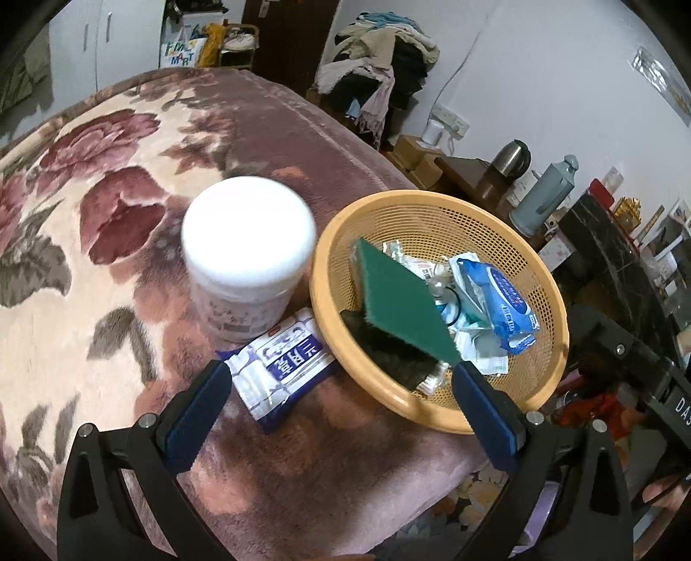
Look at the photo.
Q: Which is farther from the spot the photo was taken from, the white jar near (245, 255) or the flat tissue packet near (281, 367)?
A: the flat tissue packet
Q: So which is further, the point at (255, 163) or the round orange plastic basket near (536, 276)?
A: the point at (255, 163)
Q: Compute the depth of the point at (540, 117) in camera coordinates.
A: 33.7 in
Q: Identify the one closer to the camera: the point at (495, 107) or the point at (486, 270).
A: the point at (486, 270)
Q: Tell me the distance from the viewpoint to the point at (445, 327).
A: 9.5 in
Q: Work out how far the point at (229, 403) is from the camera's viewpoint.
A: 8.8 in
